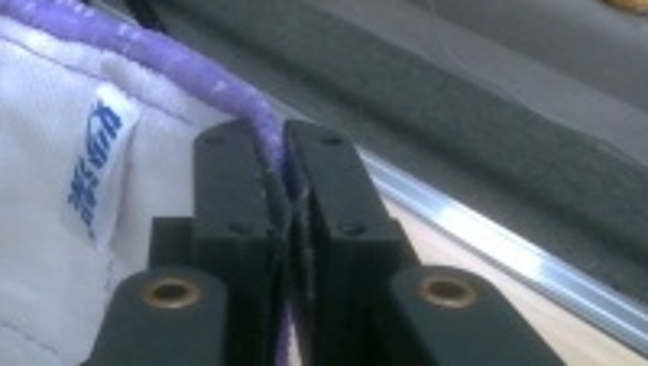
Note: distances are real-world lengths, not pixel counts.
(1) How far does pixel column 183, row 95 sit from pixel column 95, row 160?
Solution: Straight line: 2.1 centimeters.
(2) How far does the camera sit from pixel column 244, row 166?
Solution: About 9.2 centimeters from the camera.
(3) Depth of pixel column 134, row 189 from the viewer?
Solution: It's 11.9 centimeters away.
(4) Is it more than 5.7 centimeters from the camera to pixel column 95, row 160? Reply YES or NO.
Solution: YES
